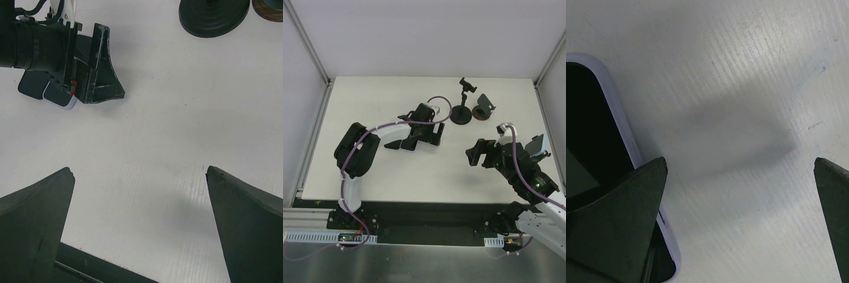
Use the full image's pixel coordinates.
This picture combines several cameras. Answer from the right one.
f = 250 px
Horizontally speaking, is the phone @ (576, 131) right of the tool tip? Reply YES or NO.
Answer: NO.
